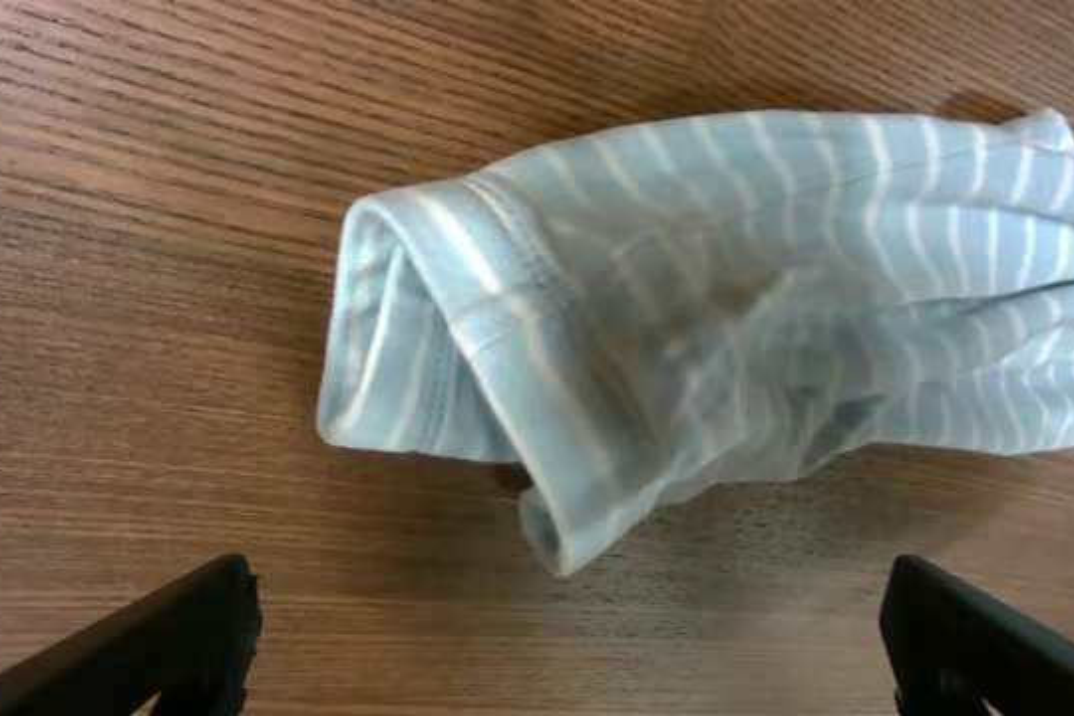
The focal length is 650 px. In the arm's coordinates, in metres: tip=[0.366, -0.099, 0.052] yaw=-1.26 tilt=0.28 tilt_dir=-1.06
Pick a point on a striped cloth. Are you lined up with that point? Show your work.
Striped cloth: at (705, 299)
Where the gripper would land: (513, 438)
Offset right in the image: about 0.047 m
Offset up in the image: about 0.024 m
Image right, in the arm's axes = (cos(yaw), sin(yaw)) = (cos(-1.26), sin(-1.26)) = (0.306, -0.952)
Image up, in the arm's axes = (-sin(yaw), cos(yaw)) = (0.952, 0.306)
Move = offset right * image right + offset up * image up = 0.047 * (0.306, -0.952) + 0.024 * (0.952, 0.306) = (0.037, -0.037) m
Target = tip + move = (0.366, -0.099) + (0.037, -0.037) = (0.403, -0.136) m
Distance to move = sqrt(0.037^2 + (-0.037)^2) = 0.052 m
Lined up (within 0.02 m)? 0.052 >= 0.02, so no
